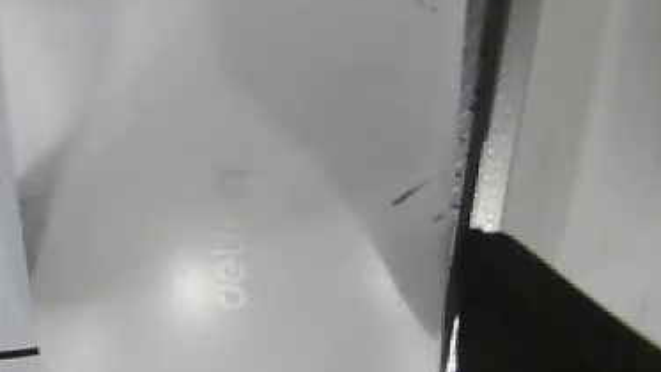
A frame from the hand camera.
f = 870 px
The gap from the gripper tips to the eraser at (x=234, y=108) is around 2.7 centimetres.
